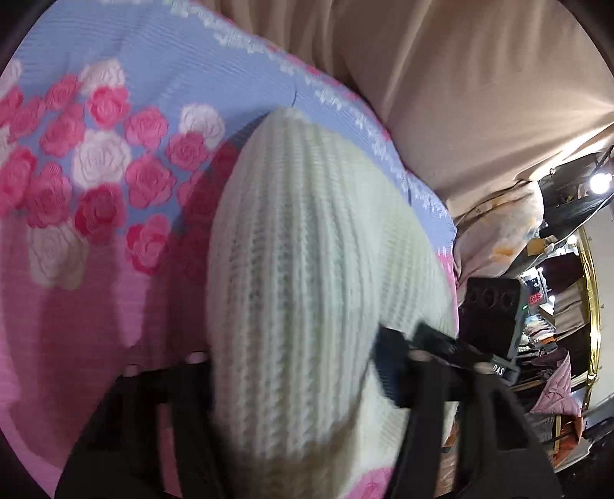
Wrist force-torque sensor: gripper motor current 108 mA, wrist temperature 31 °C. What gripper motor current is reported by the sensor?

The reported gripper motor current is 108 mA.

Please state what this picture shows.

The picture shows a whitish ribbed knit item between the black jaws of a gripper, above a blue and pink fabric patterned with roses.

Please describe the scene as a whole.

A wide-angle view shows a black gripper around a pale ribbed knit item, over a surface covered in blue and pink fabric with pink and white roses. Beige draped fabric extends across the upper part of the view. At the right, part of a cluttered room is visible, with a bright light and various fabrics and other items.

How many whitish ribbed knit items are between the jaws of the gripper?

There is one such item.

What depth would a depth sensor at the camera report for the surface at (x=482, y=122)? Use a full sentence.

The surface at (x=482, y=122) has a depth from the camera of 354 mm.

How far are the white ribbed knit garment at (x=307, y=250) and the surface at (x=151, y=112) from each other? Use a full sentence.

The real-world distance between the white ribbed knit garment at (x=307, y=250) and the surface at (x=151, y=112) is approximately 117 mm.

